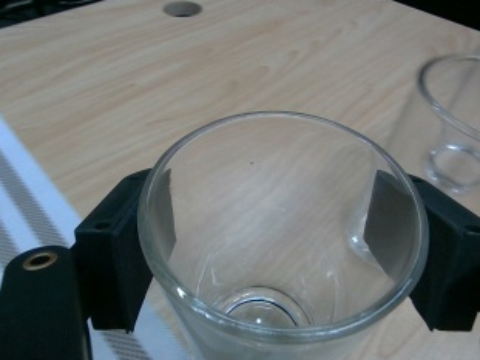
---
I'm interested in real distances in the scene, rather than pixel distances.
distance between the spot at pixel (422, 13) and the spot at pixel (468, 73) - 36.7 cm.
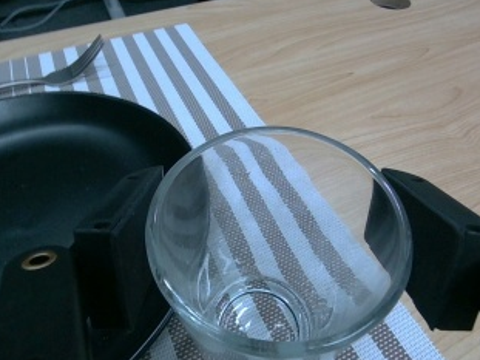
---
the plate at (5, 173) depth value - 21.8 cm.
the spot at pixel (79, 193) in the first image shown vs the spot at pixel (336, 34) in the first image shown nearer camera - The spot at pixel (79, 193) in the first image shown.
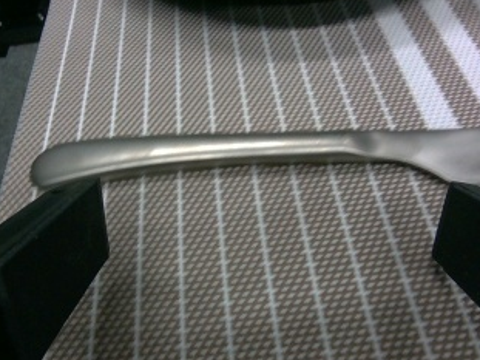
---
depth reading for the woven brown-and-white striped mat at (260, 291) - 9.5 cm.
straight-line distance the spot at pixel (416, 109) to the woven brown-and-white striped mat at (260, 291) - 8.6 cm.
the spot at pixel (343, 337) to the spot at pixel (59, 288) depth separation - 2.2 cm.
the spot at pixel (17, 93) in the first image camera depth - 29.2 cm.
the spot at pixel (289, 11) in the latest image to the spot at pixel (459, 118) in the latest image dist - 8.4 cm.
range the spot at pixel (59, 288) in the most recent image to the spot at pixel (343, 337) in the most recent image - 7.0 cm.
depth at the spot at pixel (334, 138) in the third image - 11.0 cm.
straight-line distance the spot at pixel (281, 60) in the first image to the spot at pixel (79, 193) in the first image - 23.7 cm.
